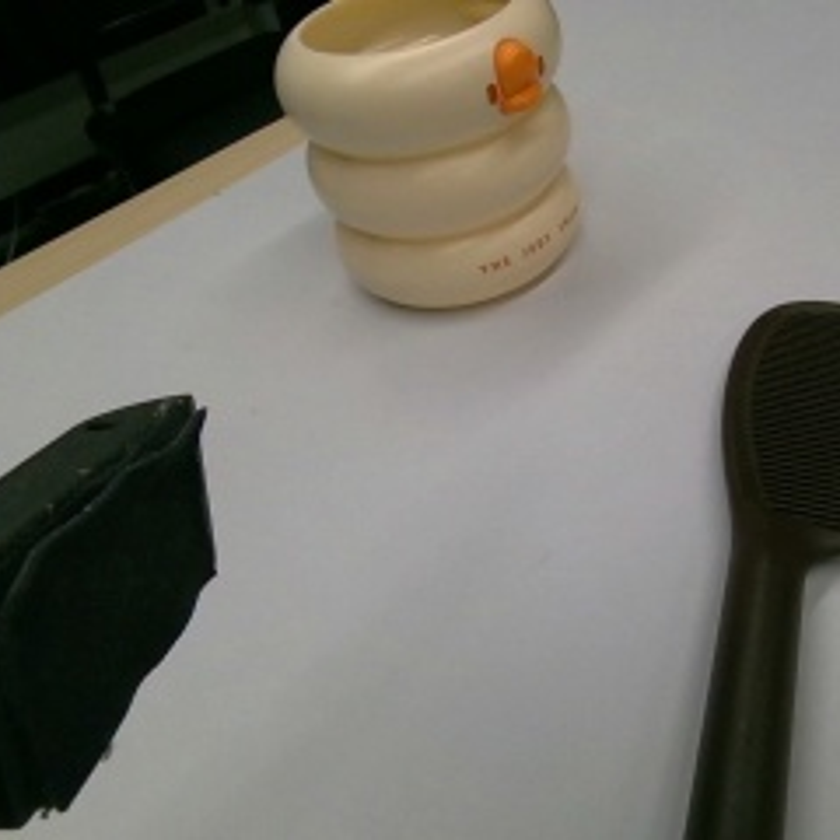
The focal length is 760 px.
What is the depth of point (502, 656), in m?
0.19
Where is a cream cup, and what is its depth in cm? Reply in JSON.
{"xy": [407, 78], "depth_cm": 23.7}
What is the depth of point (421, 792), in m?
0.17
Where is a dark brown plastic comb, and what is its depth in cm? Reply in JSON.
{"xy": [810, 432], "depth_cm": 22.1}
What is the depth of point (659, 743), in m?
0.17
